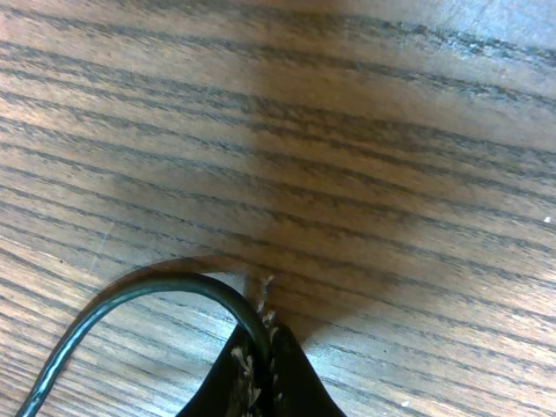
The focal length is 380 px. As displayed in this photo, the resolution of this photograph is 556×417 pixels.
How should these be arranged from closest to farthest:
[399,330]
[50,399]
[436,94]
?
[436,94], [399,330], [50,399]

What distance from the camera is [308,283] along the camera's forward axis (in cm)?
8.9

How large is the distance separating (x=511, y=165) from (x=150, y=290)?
85 mm

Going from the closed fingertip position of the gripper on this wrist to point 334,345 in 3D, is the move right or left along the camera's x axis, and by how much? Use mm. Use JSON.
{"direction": "right", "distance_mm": 18}

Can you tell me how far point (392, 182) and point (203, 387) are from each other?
5.3 cm

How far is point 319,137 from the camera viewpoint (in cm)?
7.6

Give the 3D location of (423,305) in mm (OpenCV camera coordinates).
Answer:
(34, 23, 89)

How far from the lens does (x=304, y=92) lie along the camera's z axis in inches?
2.88

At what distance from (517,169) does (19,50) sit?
103mm

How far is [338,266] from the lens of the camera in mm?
87

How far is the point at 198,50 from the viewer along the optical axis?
7.2 cm

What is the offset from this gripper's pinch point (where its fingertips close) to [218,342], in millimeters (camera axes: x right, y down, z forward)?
(-12, 1, 3)

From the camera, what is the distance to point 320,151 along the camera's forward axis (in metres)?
0.077

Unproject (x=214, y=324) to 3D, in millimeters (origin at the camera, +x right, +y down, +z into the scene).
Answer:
(-16, 30, 96)

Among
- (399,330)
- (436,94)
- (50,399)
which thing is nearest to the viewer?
(436,94)

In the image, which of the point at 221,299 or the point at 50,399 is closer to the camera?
the point at 221,299

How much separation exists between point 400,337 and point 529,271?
1.27 inches

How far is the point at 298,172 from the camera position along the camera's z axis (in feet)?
0.260

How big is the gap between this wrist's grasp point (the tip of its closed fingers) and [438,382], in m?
0.046

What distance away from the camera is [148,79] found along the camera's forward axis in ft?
0.246

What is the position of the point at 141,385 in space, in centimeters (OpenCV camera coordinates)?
(-4.0, 5.1, 10.8)

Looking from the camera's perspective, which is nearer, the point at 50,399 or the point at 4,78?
the point at 4,78

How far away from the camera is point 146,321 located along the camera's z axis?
0.099 m

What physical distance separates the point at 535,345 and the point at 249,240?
0.072m

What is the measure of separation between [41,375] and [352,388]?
0.091m

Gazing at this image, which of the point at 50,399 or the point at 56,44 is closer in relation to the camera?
the point at 56,44

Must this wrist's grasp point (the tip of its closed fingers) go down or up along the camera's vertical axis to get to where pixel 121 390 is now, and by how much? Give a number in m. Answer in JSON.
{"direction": "down", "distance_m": 0.020}
